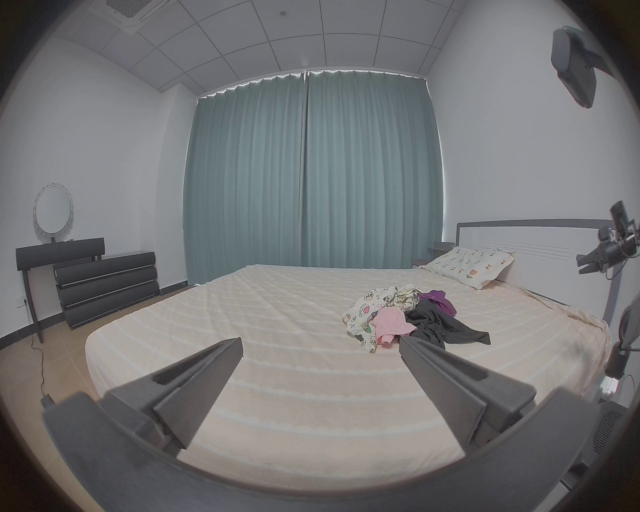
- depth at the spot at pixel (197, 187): 6.2ft.
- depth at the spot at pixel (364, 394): 0.9ft.
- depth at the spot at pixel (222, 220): 6.3ft.
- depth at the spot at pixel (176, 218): 6.1ft.
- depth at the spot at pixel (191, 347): 1.2ft.
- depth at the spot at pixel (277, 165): 5.9ft.
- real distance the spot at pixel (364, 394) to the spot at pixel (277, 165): 6.8ft.
